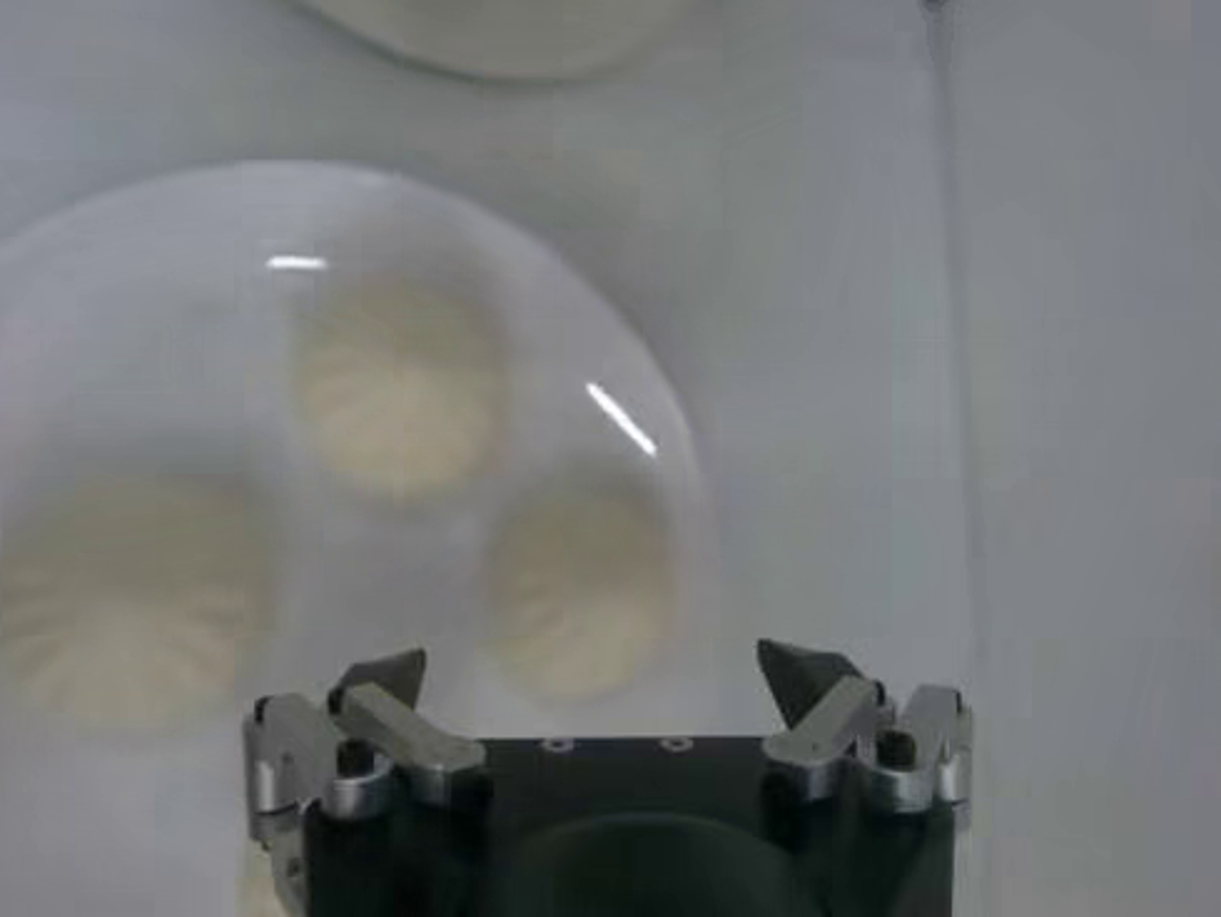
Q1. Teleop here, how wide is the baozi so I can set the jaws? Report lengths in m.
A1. About 0.081 metres.

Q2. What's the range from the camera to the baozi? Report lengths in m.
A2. About 0.342 metres.

